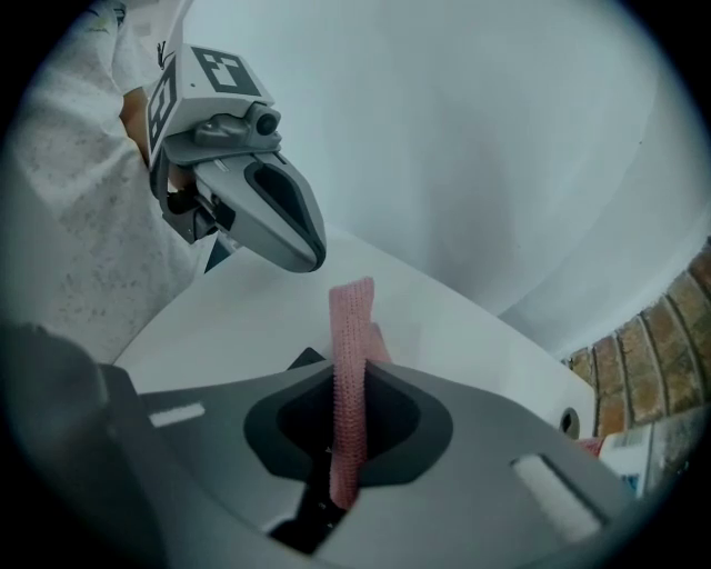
Q: Looking from the camera, how much further away is the point at (496, 285) than the point at (287, 228)?
A: roughly 177mm
Q: does the point at (331, 228) sit closer to the lens than the point at (214, 208) does
A: no
Q: Is distance camera to the point at (498, 385) smaller than 53mm?
A: no
Q: Tell which is farther away: the point at (336, 205) or the point at (389, 299).
A: the point at (336, 205)
